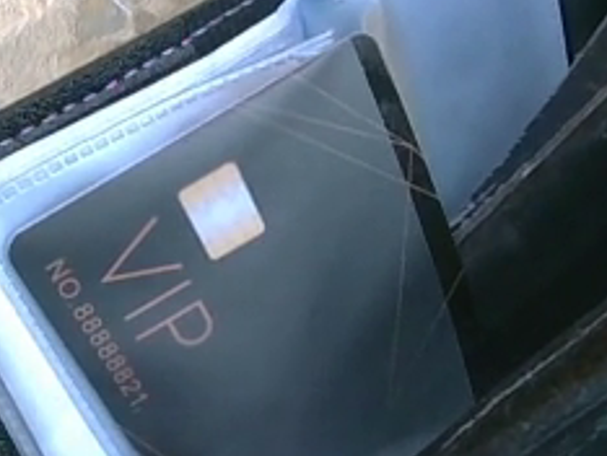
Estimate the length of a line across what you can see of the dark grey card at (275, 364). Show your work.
Actual size ≈ 5.3 cm
Opposite edges: (139, 444), (455, 261)
Size in pixels = √((455 - 139)² + (444 - 261)²) = 365 px
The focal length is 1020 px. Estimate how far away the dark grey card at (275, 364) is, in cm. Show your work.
Depth = focal length × actual size / size in pixels = 1020 × 5.3 / 365 = 14.8 cm
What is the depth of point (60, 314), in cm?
12.8
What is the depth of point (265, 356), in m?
0.14
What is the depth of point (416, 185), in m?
0.14
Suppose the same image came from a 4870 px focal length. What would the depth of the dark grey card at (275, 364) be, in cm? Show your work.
Depth = focal length × actual size / size in pixels = 4870 × 5.3 / 365 = 70.7 cm
